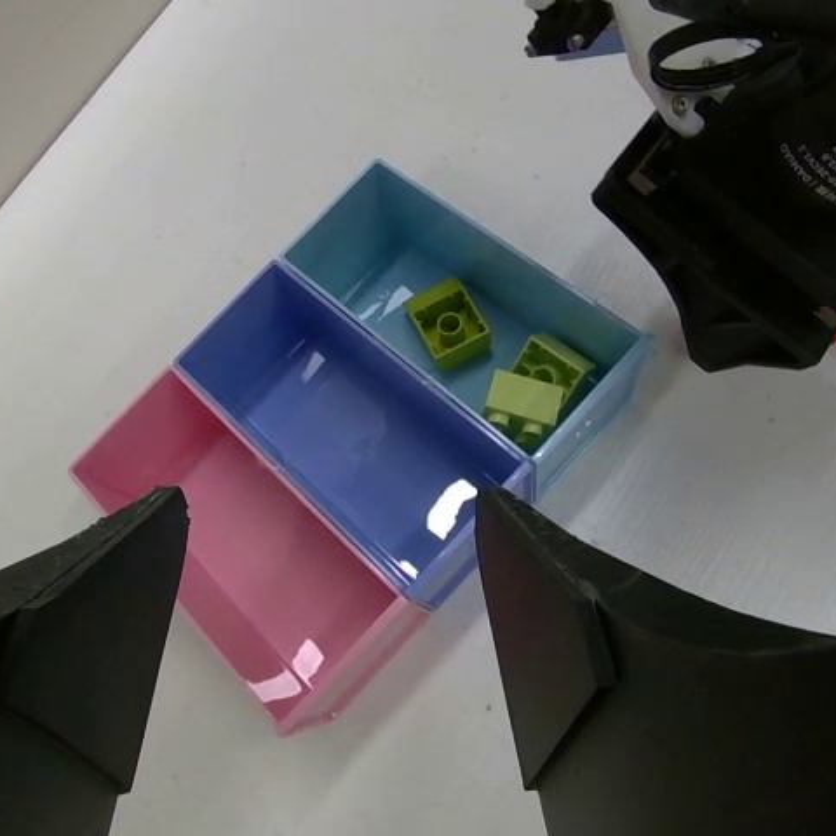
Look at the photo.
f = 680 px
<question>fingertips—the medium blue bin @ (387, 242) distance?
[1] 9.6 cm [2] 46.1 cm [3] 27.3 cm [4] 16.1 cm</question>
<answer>[3] 27.3 cm</answer>
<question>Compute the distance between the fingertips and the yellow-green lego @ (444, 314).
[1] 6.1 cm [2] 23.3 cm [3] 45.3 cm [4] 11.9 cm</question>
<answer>[2] 23.3 cm</answer>
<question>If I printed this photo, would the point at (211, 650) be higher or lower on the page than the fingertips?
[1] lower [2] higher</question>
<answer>[1] lower</answer>
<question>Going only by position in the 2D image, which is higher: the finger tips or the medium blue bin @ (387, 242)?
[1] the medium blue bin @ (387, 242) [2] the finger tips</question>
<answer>[1] the medium blue bin @ (387, 242)</answer>
